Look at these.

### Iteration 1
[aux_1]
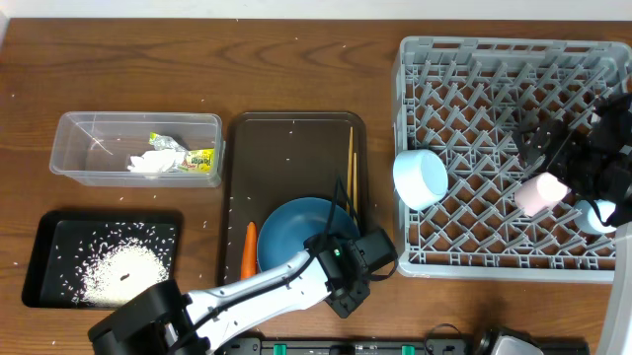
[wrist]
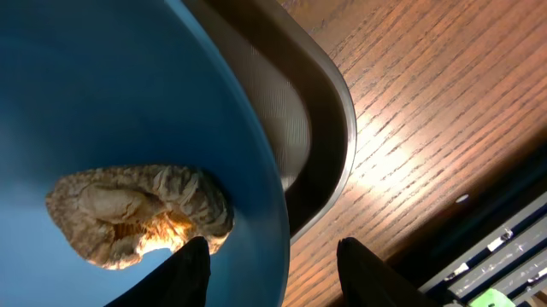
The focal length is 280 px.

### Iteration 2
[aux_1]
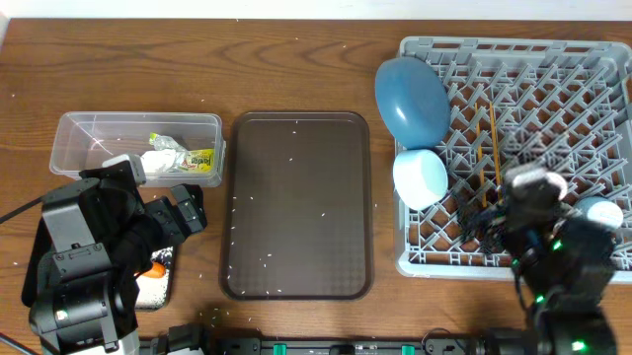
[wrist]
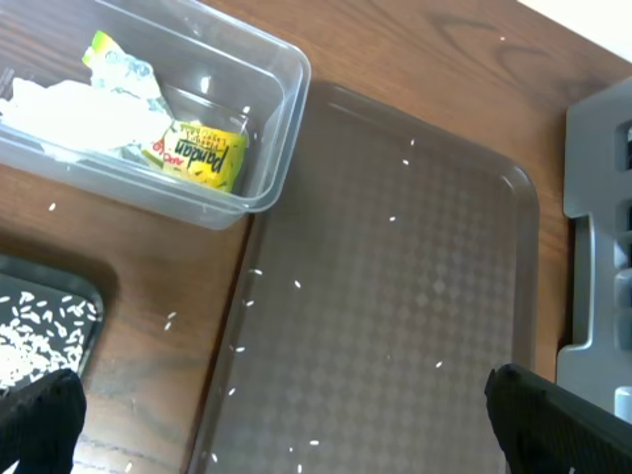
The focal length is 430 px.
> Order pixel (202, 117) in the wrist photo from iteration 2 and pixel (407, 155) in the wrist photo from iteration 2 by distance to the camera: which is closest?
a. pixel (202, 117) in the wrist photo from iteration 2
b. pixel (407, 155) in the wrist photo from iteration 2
a.
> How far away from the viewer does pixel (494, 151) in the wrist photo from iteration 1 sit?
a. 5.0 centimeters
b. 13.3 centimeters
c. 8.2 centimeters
b.
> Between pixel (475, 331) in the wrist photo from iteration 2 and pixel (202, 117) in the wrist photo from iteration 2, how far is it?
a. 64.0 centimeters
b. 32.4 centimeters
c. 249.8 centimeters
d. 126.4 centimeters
b.
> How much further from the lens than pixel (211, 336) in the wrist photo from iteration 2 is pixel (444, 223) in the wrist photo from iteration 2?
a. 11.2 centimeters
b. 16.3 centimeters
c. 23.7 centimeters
a.
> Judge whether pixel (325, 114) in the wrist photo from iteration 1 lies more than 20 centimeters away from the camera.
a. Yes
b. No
b.
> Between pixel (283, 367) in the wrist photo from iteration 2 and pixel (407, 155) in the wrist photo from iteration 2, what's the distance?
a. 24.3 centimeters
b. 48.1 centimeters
a.
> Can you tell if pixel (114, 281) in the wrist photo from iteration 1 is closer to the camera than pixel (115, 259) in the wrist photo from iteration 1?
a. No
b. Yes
a.
